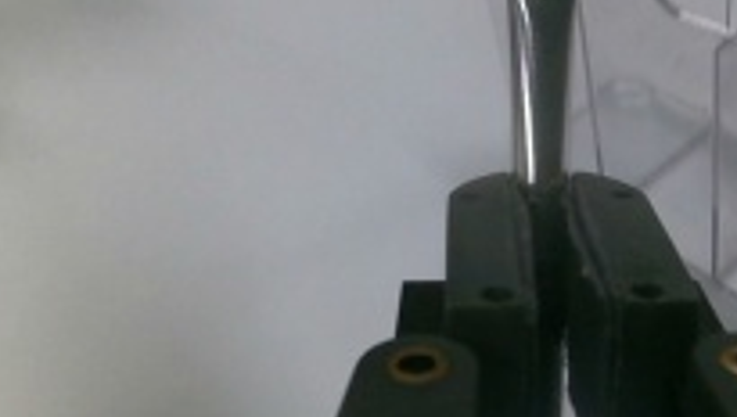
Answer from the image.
Is pixel (127, 34) nearer the camera than pixel (472, 249) is?
Answer: No.
Looking at this photo, what's the depth of pixel (372, 170)?
Answer: 282 mm.
Tell me how far it is between pixel (612, 217) and pixel (713, 62).
Answer: 85 mm.
does pixel (26, 124) sit closer to the lens than pixel (713, 62) does
Answer: No.
